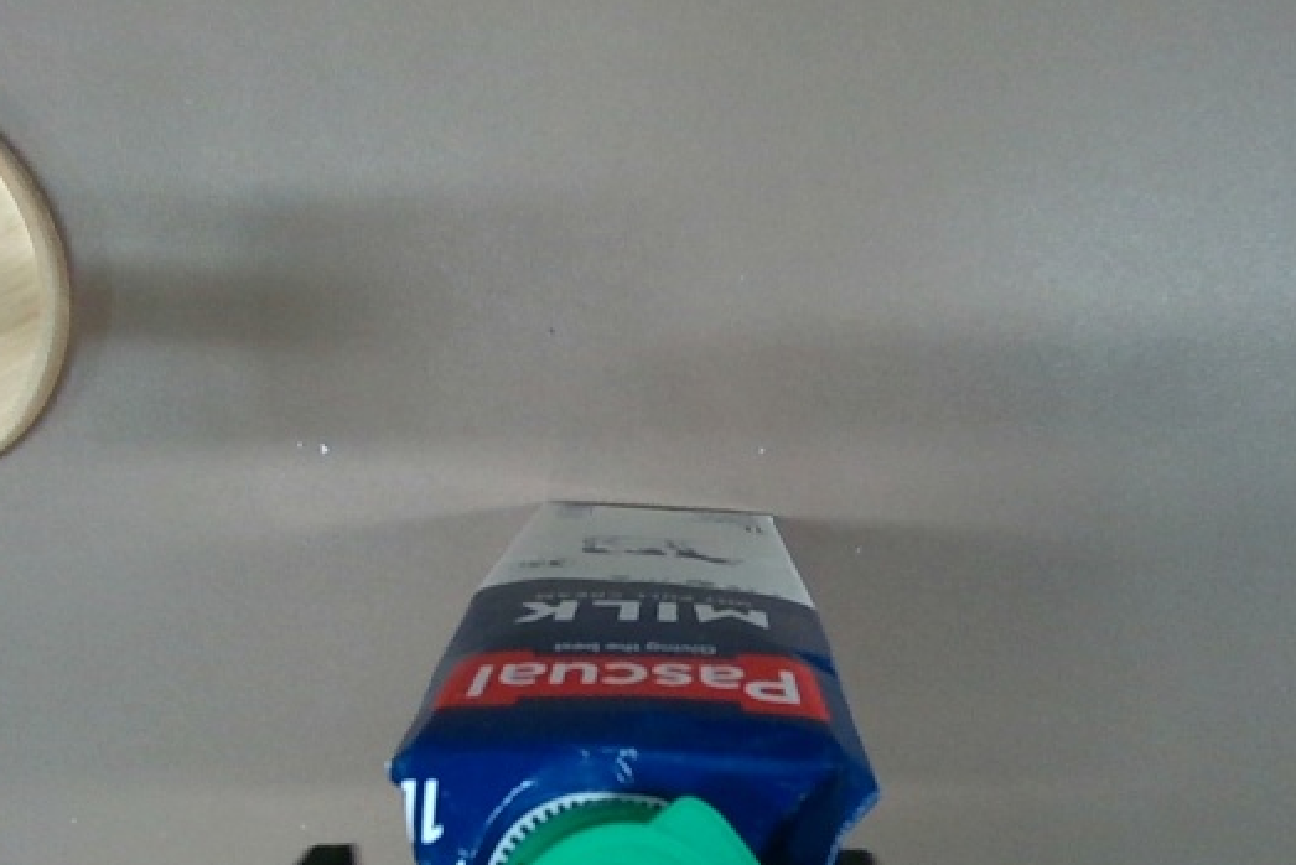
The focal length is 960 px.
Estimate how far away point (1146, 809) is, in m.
0.320
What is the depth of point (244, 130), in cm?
27.3
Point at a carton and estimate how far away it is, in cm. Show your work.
Pixel: (633, 697)
Edge pixels: (408, 818), (849, 830)
Apparent span = √((849 − 408)² + (830 − 818)²) = 441 px
Real span ≈ 5.3 cm
Depth = focal length × real span / apparent span = 960 × 5.3 / 441 = 11.5 cm
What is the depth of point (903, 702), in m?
0.311
